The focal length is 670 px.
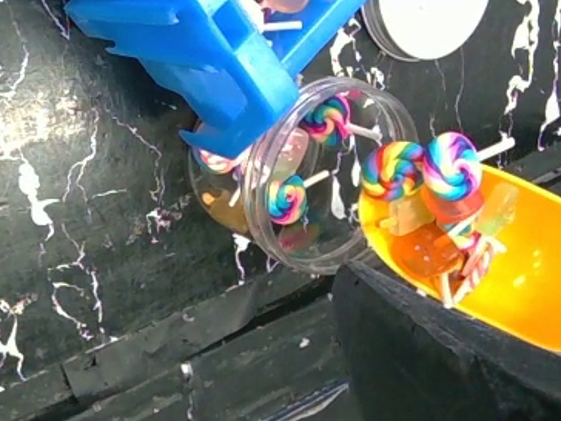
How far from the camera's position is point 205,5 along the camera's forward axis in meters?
0.166

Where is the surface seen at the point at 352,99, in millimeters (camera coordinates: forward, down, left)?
(297, -48, -29)

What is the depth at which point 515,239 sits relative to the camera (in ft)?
1.008

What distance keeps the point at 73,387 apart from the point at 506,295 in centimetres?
20.0

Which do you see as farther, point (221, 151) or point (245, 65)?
point (221, 151)

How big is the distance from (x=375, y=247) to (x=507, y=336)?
189 millimetres

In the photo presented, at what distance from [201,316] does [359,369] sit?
218mm

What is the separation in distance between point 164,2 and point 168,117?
0.391 feet

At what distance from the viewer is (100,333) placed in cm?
30.6

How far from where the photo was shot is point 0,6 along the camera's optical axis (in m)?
0.237

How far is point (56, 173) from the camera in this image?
0.270m

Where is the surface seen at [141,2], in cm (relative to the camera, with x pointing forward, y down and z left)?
(19.3, -6.2, 4.1)

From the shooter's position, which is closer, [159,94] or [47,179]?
[47,179]

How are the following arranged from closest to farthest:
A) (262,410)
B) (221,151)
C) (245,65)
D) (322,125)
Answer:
(245,65) < (221,151) < (322,125) < (262,410)

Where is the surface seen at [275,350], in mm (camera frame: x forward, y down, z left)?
(383, 78, 5)

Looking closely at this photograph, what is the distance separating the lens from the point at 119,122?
0.923ft

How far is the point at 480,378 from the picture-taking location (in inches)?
3.66

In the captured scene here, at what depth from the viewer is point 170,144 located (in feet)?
0.984

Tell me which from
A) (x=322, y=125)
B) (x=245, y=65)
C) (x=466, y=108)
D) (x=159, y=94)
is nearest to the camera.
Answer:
(x=245, y=65)

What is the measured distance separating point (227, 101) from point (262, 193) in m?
0.066

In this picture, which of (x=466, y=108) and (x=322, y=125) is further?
(x=466, y=108)

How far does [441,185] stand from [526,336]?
0.248ft

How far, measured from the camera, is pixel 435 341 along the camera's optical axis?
0.105 meters
